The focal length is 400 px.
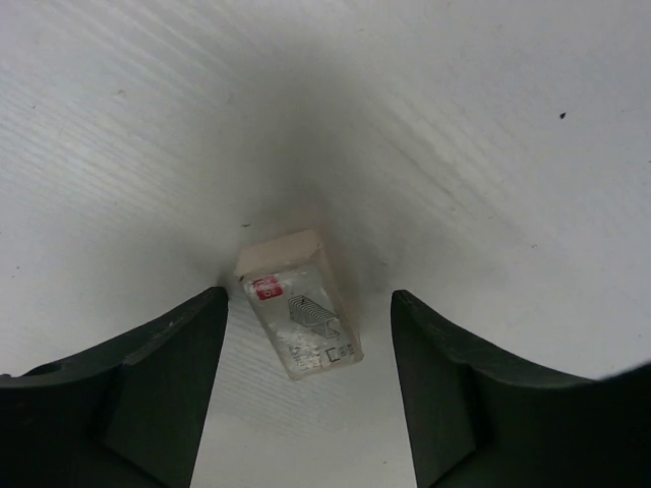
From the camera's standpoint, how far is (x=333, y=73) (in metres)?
0.116

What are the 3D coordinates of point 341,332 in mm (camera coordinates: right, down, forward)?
(7, 30, 145)

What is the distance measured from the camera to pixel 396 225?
0.467 feet

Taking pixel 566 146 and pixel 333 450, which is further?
pixel 333 450

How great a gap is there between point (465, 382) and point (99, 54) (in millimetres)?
122

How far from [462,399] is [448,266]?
8.7 centimetres

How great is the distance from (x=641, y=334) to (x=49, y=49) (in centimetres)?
25.4

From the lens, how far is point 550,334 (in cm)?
17.7

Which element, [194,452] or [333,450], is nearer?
[194,452]

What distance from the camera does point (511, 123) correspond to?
12.8 centimetres

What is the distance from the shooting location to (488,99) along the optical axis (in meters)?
0.124

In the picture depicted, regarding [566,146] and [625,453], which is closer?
[625,453]

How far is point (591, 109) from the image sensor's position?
129mm

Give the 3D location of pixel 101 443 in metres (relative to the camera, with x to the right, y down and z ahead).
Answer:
(-0.037, 0.033, 0.067)

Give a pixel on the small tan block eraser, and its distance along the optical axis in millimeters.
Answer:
[300, 305], 137 millimeters

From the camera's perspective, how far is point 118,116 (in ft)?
0.379

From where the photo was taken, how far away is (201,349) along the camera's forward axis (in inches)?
4.73

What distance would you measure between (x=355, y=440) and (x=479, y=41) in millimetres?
181
